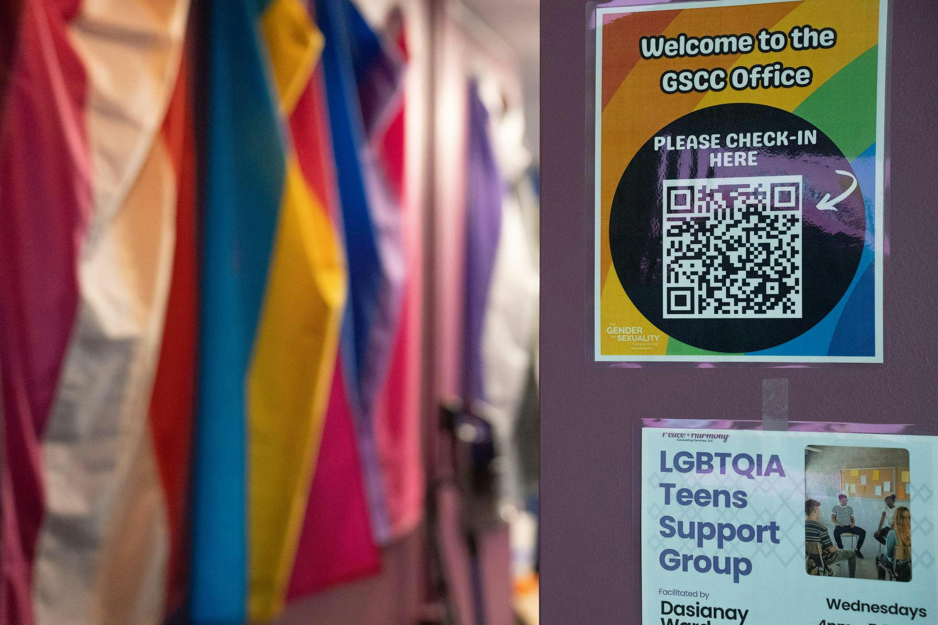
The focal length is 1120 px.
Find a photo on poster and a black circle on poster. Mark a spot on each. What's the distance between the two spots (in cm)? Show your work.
Photo on poster: at (857, 512), depth ≈ 83.2 cm
Black circle on poster: at (736, 232), depth ≈ 85.5 cm
Difference across the image ≈ 22.7 cm
Depth difference = 85.5 - 83.2 = 2.3 cm
Straight-line distance = sqrt(difference across the image^2 + depth difference^2) = sqrt(22.7^2 + 2.3^2) = 22.8 cm
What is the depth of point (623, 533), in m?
0.873
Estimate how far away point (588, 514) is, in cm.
88.0
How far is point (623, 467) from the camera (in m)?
0.874
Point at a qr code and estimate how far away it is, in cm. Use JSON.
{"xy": [731, 247], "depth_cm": 85.3}
